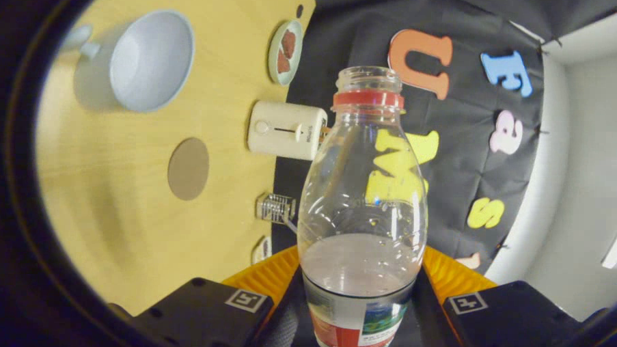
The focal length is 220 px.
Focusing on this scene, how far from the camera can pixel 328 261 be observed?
89mm

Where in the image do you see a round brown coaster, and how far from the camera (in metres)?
[188, 169], 0.277 metres

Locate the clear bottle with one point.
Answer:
(363, 210)

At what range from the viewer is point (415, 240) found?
0.083 m

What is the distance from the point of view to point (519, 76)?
0.670 meters

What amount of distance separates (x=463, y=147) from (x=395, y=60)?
0.536 m

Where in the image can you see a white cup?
(149, 60)

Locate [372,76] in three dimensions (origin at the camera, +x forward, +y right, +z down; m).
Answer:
(0.084, 0.025, -0.047)

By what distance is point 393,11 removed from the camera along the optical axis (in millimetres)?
638

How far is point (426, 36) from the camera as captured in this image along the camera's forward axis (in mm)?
668

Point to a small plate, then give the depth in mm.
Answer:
(285, 52), 485 mm

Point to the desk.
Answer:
[122, 231]

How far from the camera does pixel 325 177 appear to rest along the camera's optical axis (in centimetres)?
9.1

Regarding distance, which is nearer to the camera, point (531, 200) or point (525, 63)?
point (525, 63)

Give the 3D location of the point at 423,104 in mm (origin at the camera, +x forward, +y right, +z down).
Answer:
(765, 447, -317)

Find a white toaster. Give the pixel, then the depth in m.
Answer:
[286, 130], 0.456 m

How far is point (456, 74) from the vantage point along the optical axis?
0.714 m

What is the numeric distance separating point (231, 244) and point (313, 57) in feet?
2.426

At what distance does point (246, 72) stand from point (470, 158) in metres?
0.986

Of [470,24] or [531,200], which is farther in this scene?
[531,200]

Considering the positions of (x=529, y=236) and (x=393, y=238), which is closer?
(x=393, y=238)

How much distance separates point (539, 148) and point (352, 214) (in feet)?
5.157

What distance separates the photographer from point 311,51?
0.718m
